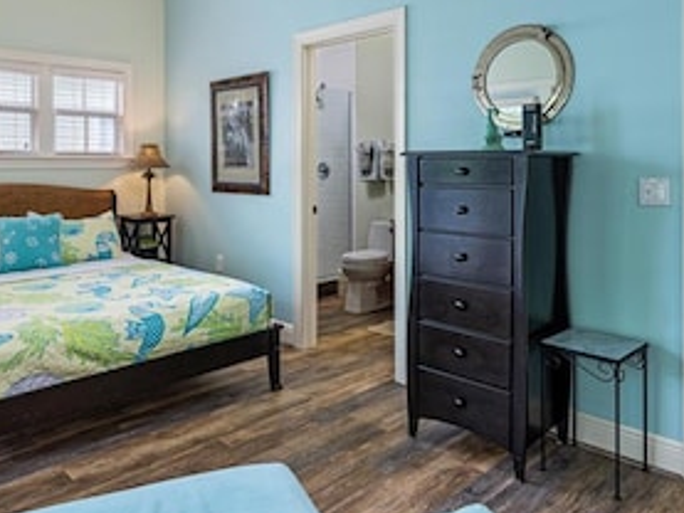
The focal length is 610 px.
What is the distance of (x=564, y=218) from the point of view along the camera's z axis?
9.22 feet

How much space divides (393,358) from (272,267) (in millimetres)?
1107

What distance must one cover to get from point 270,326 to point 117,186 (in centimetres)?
242

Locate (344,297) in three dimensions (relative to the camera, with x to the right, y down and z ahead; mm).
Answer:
(14, 318, 5490)

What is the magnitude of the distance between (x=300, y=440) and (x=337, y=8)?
8.30ft

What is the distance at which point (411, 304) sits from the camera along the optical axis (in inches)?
114

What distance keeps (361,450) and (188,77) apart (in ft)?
11.5

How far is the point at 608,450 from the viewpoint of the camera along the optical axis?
2.87 meters

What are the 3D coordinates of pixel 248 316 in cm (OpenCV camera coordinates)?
(-52, 31, 342)

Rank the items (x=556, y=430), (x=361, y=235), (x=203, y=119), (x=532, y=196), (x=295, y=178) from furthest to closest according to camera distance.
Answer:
(x=361, y=235) → (x=203, y=119) → (x=295, y=178) → (x=556, y=430) → (x=532, y=196)

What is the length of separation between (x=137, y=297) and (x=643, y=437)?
251 centimetres

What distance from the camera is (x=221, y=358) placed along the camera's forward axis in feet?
11.0

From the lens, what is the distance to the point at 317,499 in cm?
248

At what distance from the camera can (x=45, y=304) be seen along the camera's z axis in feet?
10.2

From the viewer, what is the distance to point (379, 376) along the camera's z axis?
3.77m

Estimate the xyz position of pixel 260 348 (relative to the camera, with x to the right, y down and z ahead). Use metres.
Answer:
(-0.47, 0.49, 3.52)

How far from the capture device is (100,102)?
4.97 meters

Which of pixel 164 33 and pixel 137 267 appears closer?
pixel 137 267

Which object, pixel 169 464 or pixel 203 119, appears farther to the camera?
pixel 203 119

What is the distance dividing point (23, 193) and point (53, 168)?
346mm

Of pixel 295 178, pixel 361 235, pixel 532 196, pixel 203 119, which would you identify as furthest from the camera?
pixel 361 235

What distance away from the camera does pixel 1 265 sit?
394 cm

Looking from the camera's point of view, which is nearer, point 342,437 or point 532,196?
point 532,196
